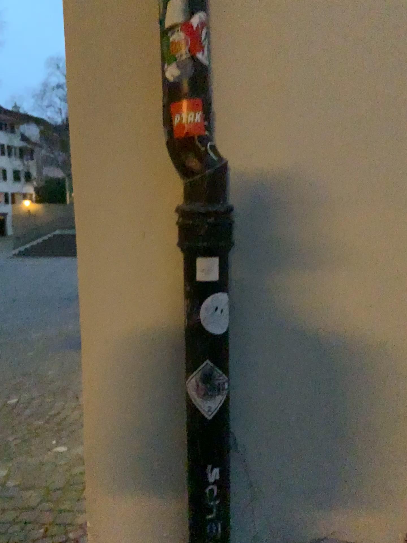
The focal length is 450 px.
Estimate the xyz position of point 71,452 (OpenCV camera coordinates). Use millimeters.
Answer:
(-856, 1177, 2969)

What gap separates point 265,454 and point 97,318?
0.53 meters

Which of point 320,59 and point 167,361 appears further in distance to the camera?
point 167,361

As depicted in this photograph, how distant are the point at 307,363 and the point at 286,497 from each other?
356 millimetres

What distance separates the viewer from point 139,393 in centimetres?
112

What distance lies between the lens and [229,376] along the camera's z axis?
3.64 feet

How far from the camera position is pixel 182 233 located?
982 millimetres

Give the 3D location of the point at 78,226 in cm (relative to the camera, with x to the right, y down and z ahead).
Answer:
(-30, -11, 109)

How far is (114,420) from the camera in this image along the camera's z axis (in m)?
1.14

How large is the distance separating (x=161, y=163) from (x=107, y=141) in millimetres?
132

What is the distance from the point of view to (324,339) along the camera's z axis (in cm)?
106

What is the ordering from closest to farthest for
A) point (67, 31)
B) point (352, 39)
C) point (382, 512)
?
point (352, 39) → point (67, 31) → point (382, 512)

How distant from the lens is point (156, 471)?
3.78ft

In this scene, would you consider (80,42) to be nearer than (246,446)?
Yes

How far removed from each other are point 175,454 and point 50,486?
1834mm

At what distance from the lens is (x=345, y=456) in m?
1.10

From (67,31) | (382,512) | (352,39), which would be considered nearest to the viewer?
(352,39)

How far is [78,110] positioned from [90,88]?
59 mm

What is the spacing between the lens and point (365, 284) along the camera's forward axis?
103 centimetres

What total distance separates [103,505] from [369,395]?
2.38 feet

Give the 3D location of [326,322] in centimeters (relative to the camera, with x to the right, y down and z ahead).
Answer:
(29, 12, 105)

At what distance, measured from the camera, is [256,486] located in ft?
3.78
